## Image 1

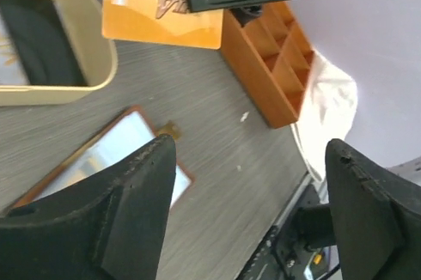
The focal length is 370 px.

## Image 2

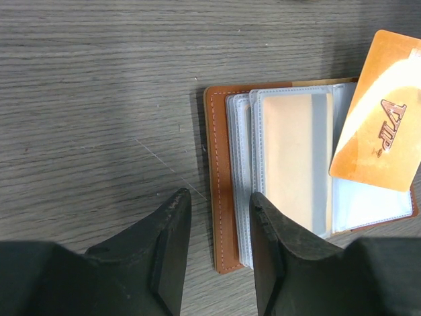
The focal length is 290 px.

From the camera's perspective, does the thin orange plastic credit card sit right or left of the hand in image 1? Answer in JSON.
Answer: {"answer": "left"}
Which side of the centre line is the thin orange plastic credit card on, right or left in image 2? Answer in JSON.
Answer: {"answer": "right"}
